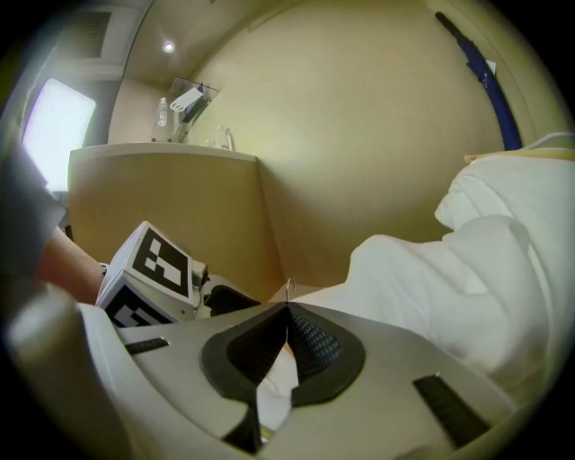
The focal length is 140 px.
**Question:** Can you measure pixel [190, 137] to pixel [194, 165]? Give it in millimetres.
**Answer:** ~792 millimeters

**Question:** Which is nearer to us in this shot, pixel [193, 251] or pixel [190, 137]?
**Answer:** pixel [193, 251]

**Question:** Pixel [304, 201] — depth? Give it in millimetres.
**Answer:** ~450 millimeters

